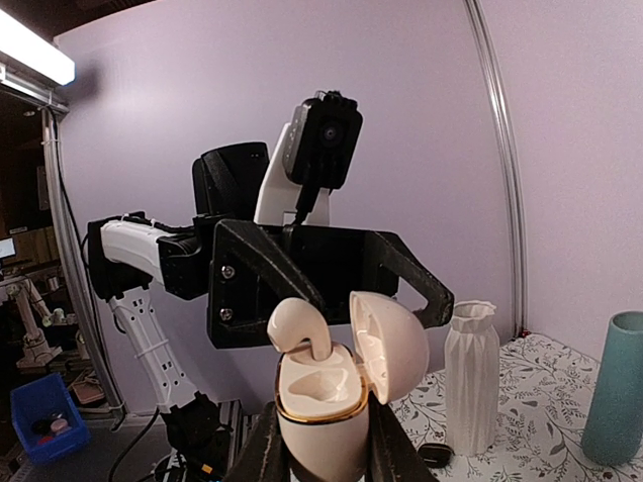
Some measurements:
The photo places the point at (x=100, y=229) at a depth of 41.3 cm.
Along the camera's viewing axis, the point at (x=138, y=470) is 47.4 cm out.
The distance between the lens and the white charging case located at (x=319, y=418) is 6.7 cm.
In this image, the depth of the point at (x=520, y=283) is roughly 77.9 cm.
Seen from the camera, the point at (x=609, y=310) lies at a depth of 51.0 cm.
